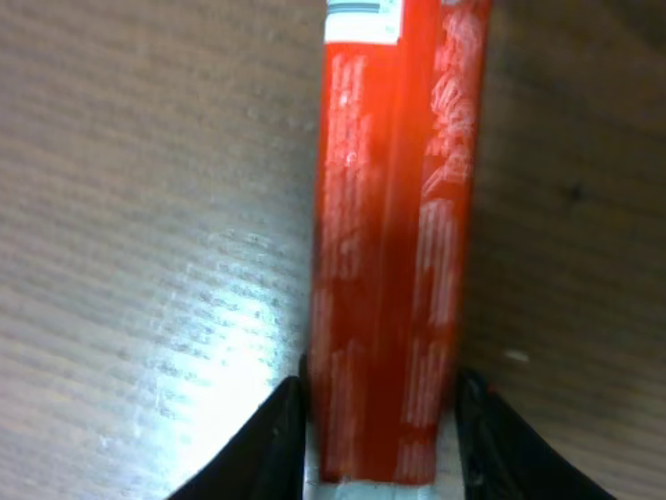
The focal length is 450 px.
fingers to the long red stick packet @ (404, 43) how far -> About 0.07 m
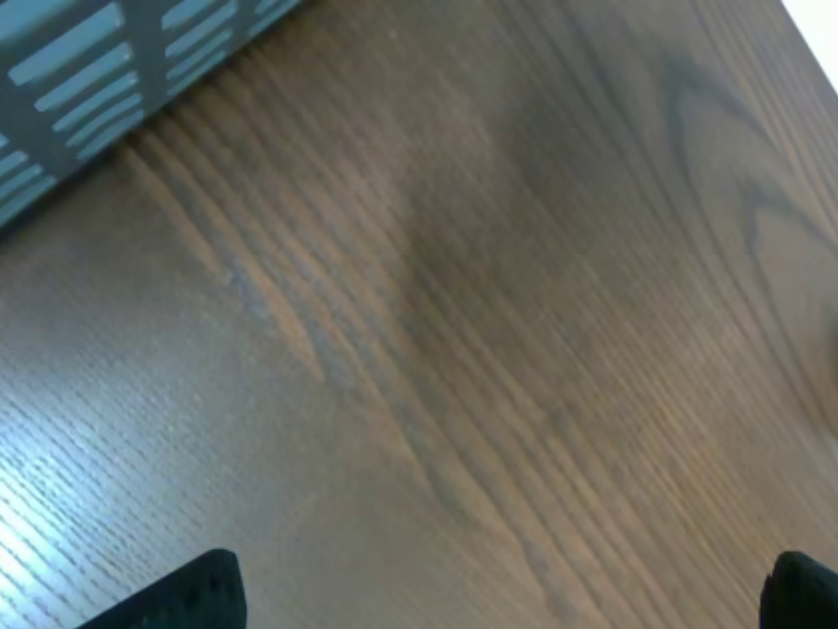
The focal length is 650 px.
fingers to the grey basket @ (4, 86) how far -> About 0.14 m
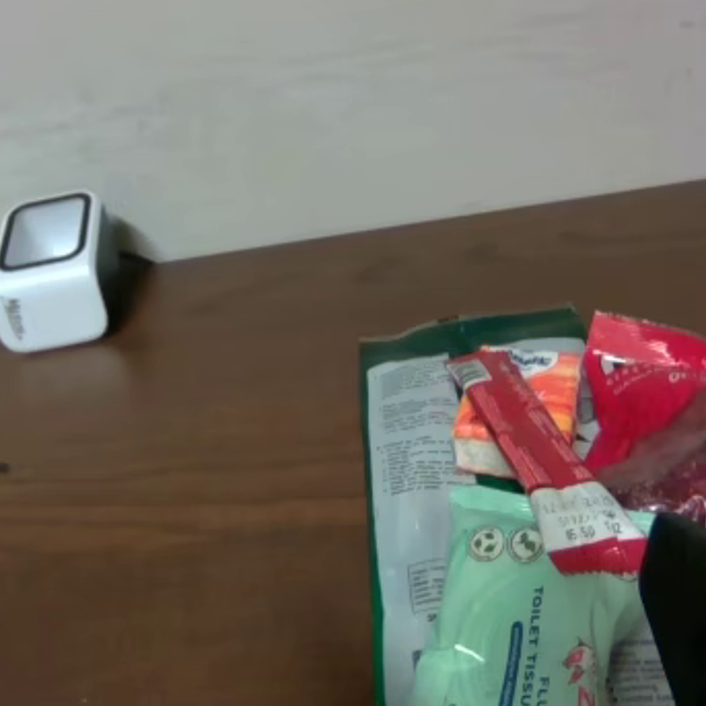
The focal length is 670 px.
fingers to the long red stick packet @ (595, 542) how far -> About 0.16 m
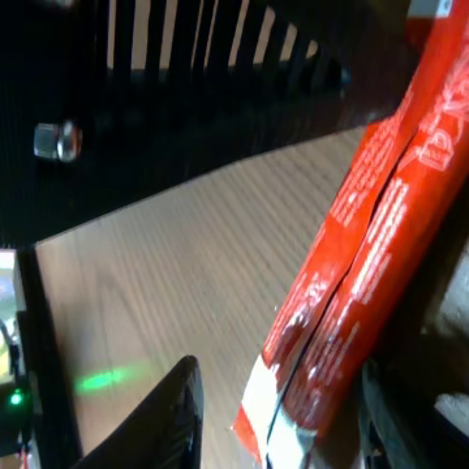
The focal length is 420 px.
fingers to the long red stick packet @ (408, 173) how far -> About 0.06 m
